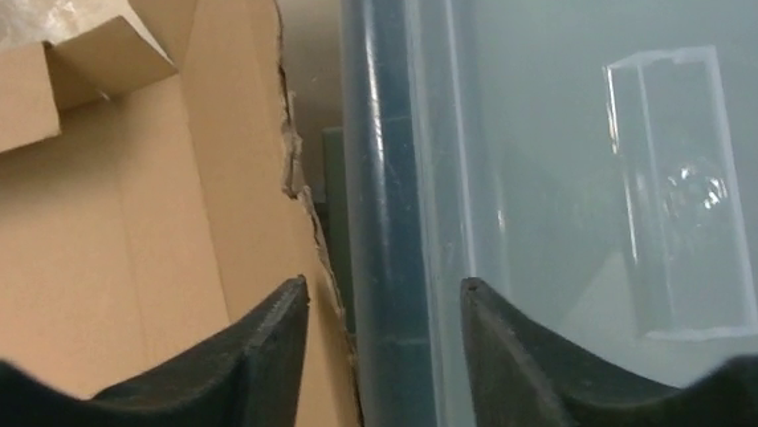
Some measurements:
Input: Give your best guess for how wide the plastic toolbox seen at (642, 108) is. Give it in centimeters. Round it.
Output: 3
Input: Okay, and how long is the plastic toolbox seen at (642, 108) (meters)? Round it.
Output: 0.08
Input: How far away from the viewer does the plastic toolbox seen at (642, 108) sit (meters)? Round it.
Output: 0.17
